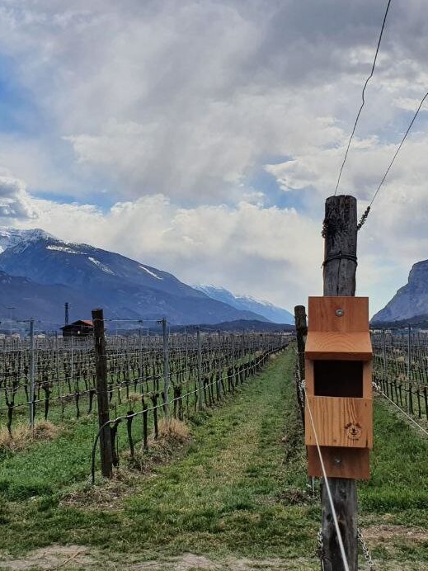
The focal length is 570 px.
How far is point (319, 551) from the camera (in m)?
4.04
